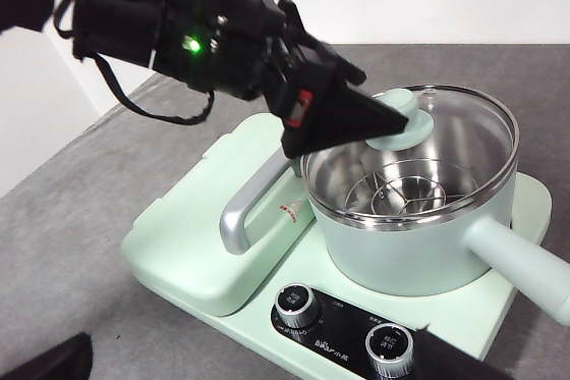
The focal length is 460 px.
### Which way to the lid at (433, 171) from the tool tip, left or right?
[A] left
[B] right
B

### how far left or right do the fingers have to go to be in line with the small mint-green cylindrical steamer pot at (412, 204)
[A] left 13 centimeters
[B] right 13 centimeters
B

### How far away along the pointing direction is the small mint-green cylindrical steamer pot at (412, 204) from the gripper fingertips?
[A] 26 centimeters
[B] 18 centimeters
A

### How far off is the lid at (433, 171) from whoever took this picture?
[A] 24 centimeters
[B] 39 centimeters
B

